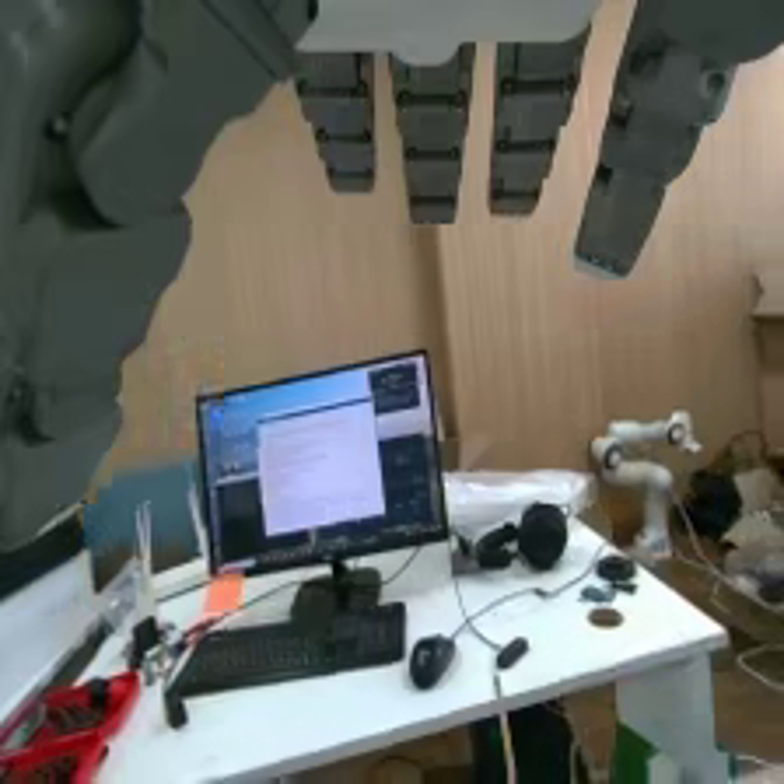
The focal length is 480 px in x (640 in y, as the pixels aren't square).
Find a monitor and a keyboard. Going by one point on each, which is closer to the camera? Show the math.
Monitor: at (330, 467), depth ≈ 108.2 cm
Keyboard: at (358, 638), depth ≈ 92.0 cm
Comparison: 92.0 < 108.2
Answer: keyboard
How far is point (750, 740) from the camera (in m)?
1.59
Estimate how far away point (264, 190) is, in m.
2.76
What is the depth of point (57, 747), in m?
0.77
